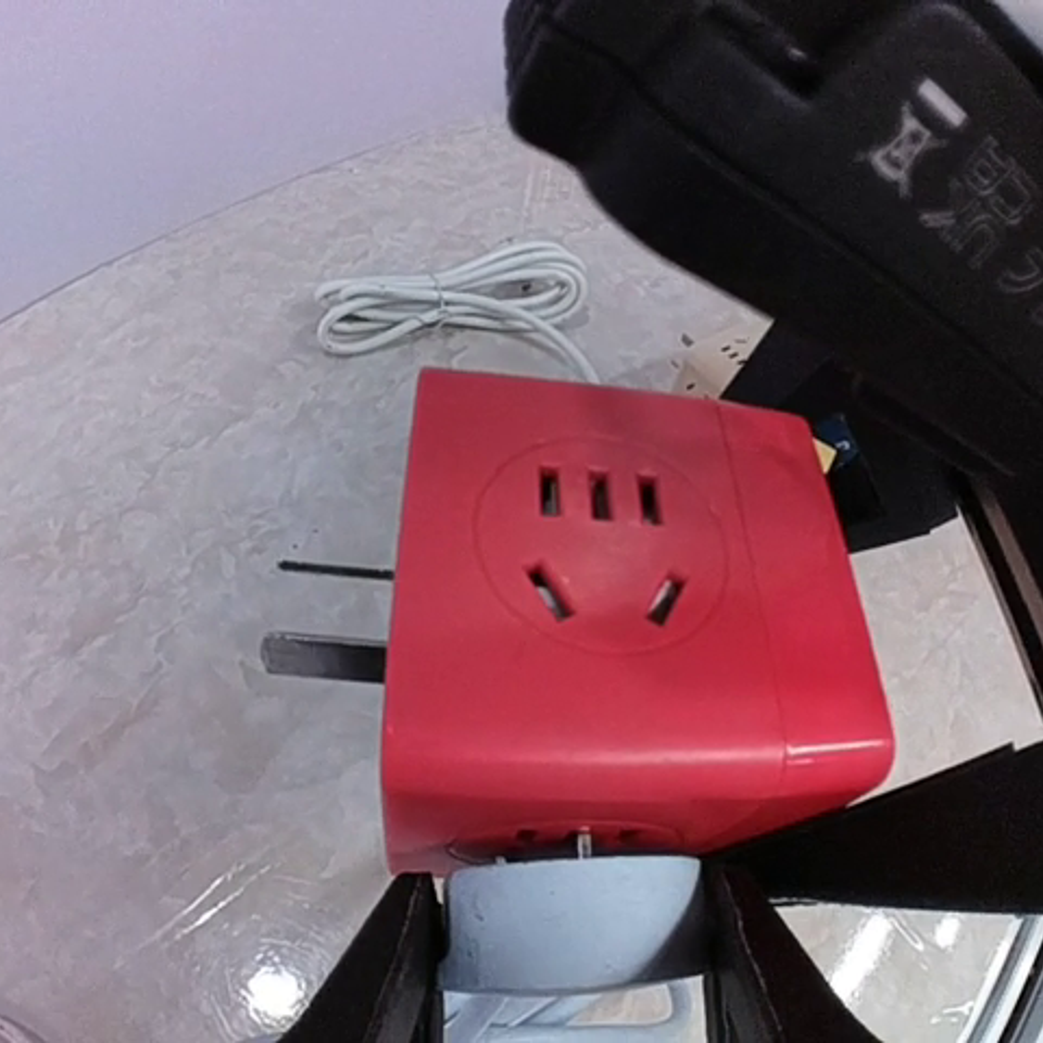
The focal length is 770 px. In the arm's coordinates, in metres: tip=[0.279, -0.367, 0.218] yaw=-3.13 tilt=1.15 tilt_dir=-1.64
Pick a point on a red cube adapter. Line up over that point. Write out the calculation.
Red cube adapter: at (631, 661)
Where the gripper would land: (568, 903)
Offset right in the image ≈ 0.001 m
Offset up in the image ≈ 0.020 m
Image right, in the arm's axes = (cos(yaw), sin(yaw)) = (cos(-3.13), sin(-3.13)) = (-1.000, -0.012)
Image up, in the arm's axes = (-sin(yaw), cos(yaw)) = (0.012, -1.000)
Move = offset right × image right + offset up × image up = 0.001 × (-1.000, -0.012) + 0.020 × (0.012, -1.000) = (-0.001, -0.020) m
Target = tip + move = (0.279, -0.367) + (-0.001, -0.020) = (0.278, -0.387) m
Length of the move = √((-0.001)² + (-0.020)²) = 0.02002 m
Lined up before the move (within 0.02 m)? 0.02002 ≥ 0.02, so no
